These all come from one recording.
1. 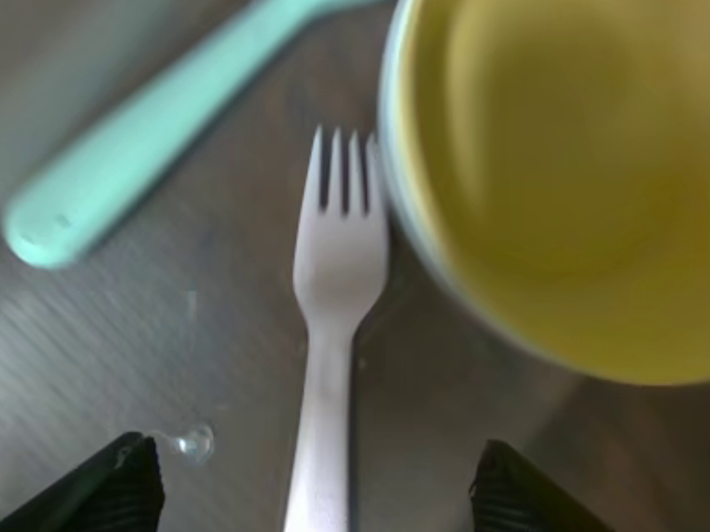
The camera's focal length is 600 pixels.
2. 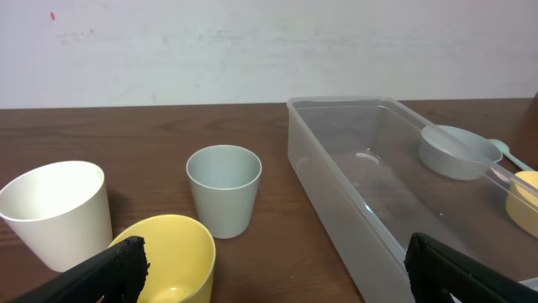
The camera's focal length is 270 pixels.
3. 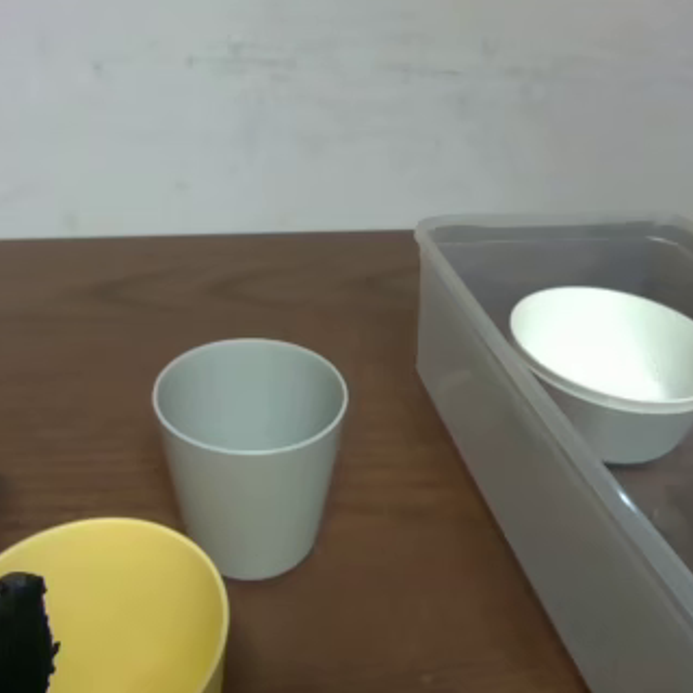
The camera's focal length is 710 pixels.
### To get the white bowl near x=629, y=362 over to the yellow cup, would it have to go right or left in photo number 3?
left

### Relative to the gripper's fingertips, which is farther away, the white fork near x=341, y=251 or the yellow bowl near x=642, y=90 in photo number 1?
yellow bowl

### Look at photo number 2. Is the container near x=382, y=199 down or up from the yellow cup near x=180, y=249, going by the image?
up

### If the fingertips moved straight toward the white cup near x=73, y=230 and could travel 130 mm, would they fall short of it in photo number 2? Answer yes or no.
yes

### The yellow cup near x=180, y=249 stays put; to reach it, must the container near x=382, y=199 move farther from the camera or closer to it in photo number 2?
closer

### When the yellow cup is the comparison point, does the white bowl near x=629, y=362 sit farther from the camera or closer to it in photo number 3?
farther

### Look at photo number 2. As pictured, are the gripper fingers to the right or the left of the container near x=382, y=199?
left

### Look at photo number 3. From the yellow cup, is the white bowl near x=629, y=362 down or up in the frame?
up

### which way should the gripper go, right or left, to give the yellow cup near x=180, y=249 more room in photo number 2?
right

